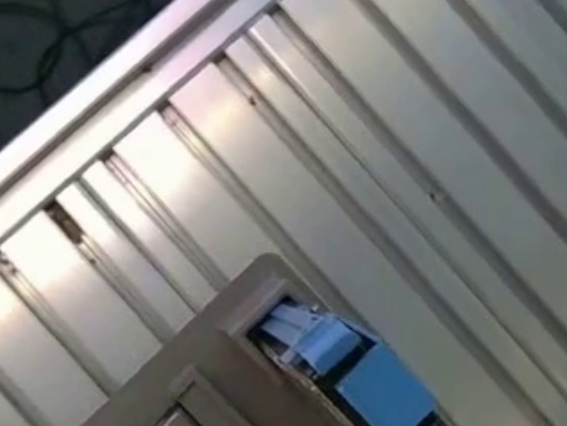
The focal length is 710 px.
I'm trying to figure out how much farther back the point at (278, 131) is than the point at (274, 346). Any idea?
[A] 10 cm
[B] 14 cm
A

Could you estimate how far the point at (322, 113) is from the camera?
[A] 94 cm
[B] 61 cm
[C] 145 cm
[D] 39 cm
D

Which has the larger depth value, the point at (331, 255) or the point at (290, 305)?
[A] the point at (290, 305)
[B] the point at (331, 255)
B

